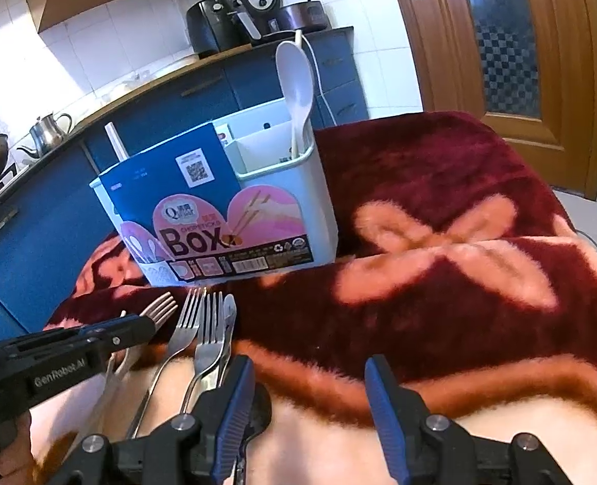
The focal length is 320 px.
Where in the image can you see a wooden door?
[503, 29]

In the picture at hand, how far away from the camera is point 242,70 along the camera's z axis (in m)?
0.885

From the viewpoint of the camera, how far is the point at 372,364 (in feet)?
0.368

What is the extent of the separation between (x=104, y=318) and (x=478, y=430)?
0.316 metres

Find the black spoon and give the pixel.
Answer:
(255, 421)

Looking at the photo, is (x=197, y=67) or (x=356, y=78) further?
(x=356, y=78)

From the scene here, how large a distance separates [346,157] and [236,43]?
38.95 inches

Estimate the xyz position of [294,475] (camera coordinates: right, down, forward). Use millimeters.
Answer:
(-3, 104, 113)

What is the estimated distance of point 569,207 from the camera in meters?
0.973

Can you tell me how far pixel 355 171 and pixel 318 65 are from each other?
104.3 centimetres

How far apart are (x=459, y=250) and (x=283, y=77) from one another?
6.40 inches

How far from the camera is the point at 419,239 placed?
0.241 metres

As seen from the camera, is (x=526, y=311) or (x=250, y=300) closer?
(x=526, y=311)

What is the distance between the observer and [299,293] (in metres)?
0.209

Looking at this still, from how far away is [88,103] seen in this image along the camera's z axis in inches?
36.82

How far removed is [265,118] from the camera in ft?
0.771

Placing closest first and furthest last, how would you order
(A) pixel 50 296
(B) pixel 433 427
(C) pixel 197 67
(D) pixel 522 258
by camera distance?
1. (B) pixel 433 427
2. (D) pixel 522 258
3. (A) pixel 50 296
4. (C) pixel 197 67

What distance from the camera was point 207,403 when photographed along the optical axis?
0.080m

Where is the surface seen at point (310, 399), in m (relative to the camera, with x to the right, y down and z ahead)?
(0.006, 0.078, 0.144)
